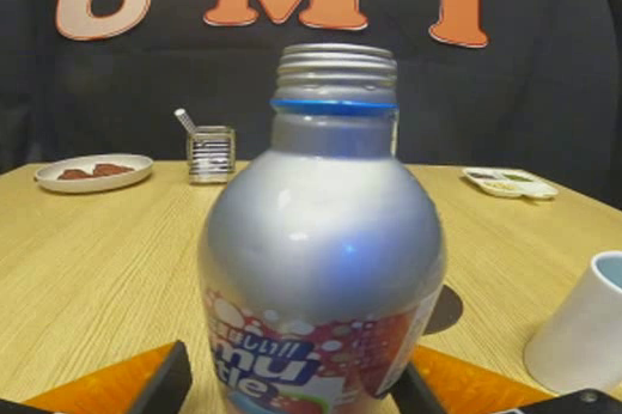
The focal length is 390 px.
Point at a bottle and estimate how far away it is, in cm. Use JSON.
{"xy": [321, 281], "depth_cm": 8.4}
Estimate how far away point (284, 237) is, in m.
0.087
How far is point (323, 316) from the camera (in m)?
0.086
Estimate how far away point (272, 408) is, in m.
0.106
